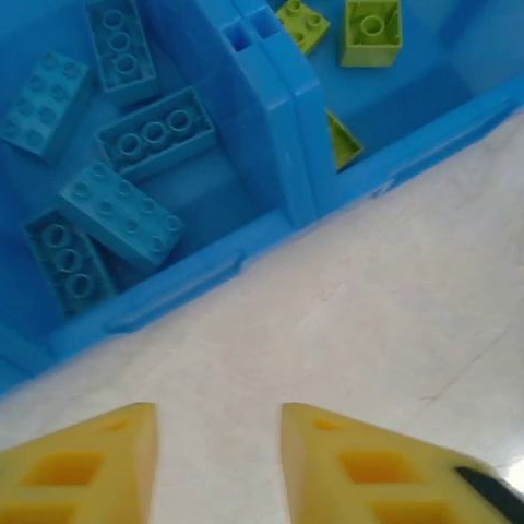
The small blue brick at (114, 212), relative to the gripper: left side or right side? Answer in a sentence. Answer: To center on the small blue brick at (114, 212), the arm must translate left.
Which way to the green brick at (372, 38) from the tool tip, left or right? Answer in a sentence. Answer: To grasp the green brick at (372, 38), the jaws have to slide right.
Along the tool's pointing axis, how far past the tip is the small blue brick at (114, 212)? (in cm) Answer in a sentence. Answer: Counting only the direction the gripper points, the small blue brick at (114, 212) is ahead of the jaw tips by 14.8 cm.
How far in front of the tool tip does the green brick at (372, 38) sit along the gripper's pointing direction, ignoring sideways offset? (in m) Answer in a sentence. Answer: In the gripper's forward direction, the gap from the tips to the green brick at (372, 38) measures 0.216 m.
